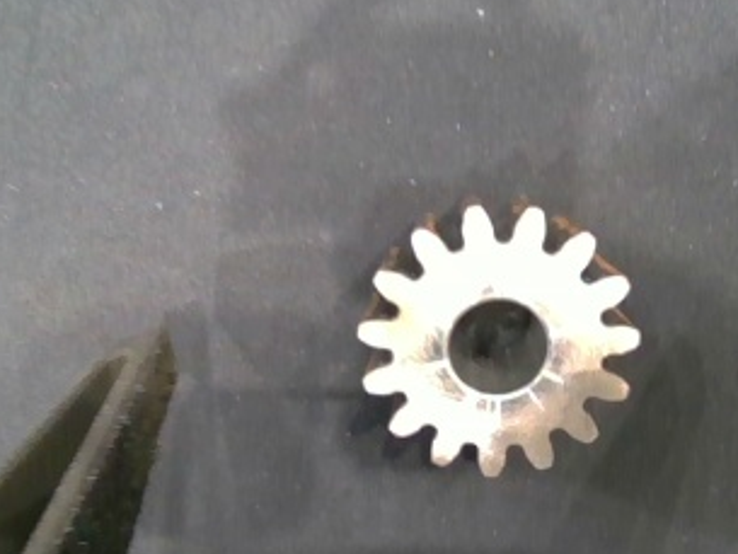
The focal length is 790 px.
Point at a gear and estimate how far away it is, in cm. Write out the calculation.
Pixel: (497, 274)
Opposite edges: (361, 341), (640, 341)
Size in pixels = 640 - 361 = 279 px
Real size ≈ 4.2 cm
Depth = focal length * real size / size in pixels = 790 * 4.2 / 279 = 11.9 cm
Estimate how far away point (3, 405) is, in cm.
15.4
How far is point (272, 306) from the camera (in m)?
0.143
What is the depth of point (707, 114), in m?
0.128
